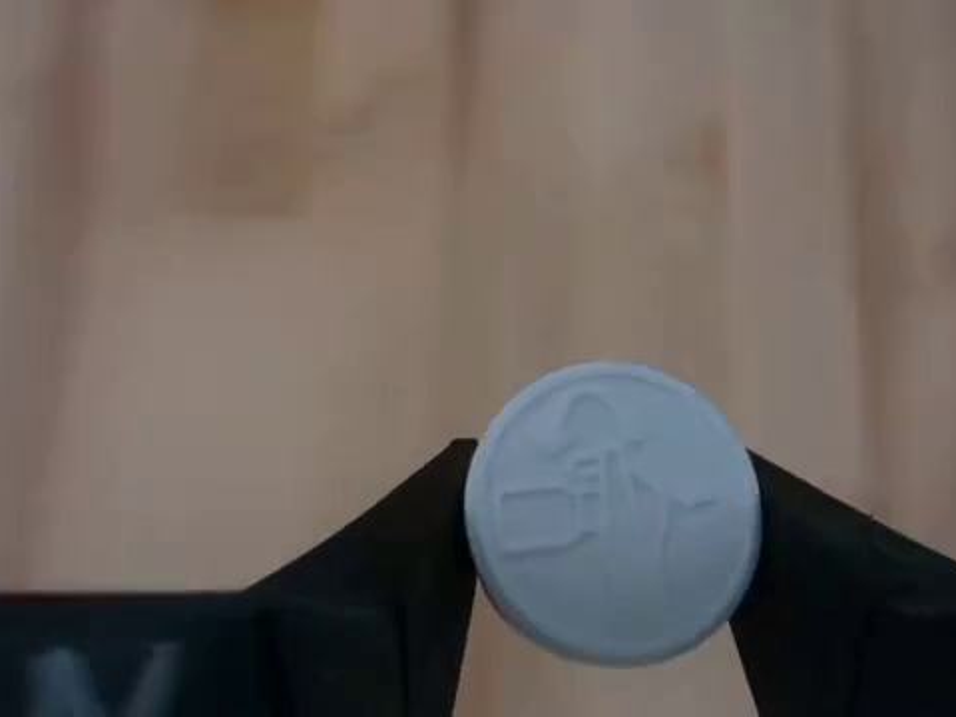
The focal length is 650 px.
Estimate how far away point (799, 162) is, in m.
0.218
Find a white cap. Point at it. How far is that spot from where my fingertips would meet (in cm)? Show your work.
Where the fingertips would meet: pixel (600, 476), depth: about 11.0 cm
White cap: pixel (612, 500), depth: about 8.2 cm
Ahead = object depth - fingertip depth = 8.2 - 11.0 = -2.8 cm
Right of the fingertips: about -0.1 cm
Down from the fingertips: about -0.2 cm
Total distance = sqrt(ahead^2 + right^2 + down^2) = sqrt((-2.8)^2 + (-0.1)^2 + (-0.2)^2) = 2.8 cm
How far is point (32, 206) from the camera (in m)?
0.205
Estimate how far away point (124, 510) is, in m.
0.187
